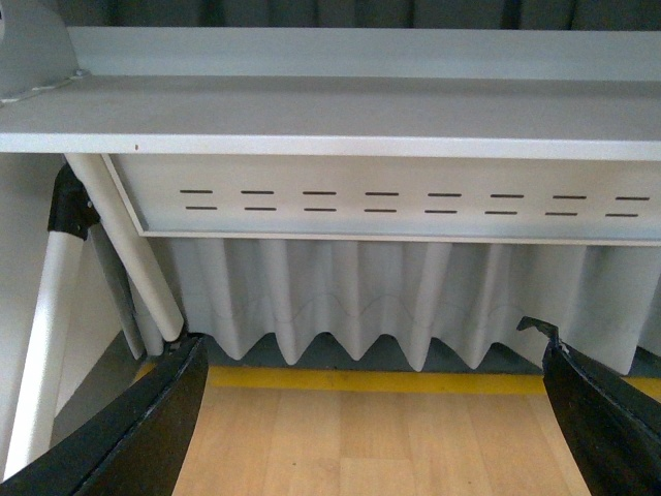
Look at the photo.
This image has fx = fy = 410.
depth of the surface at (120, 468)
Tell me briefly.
Roughly 2.6 inches from the viewpoint.
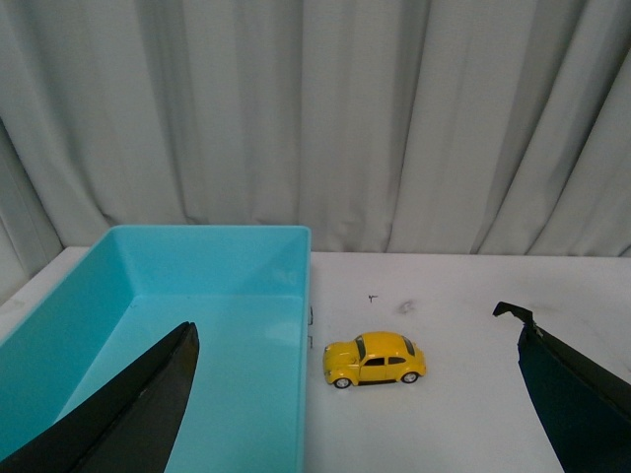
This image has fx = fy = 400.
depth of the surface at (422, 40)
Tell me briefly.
Roughly 17.2 inches from the viewpoint.
